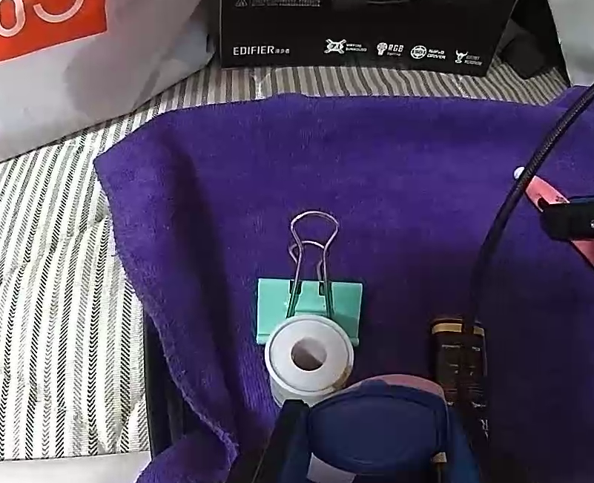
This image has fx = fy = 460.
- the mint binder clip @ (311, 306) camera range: 17.3 centimeters.
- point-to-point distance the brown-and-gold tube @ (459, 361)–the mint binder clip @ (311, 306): 6.3 centimeters.
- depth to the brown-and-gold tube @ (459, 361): 16.8 centimeters.
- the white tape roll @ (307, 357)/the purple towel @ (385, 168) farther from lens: The purple towel.
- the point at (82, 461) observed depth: 15.1 centimeters.
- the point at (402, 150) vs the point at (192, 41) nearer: The point at (402, 150).
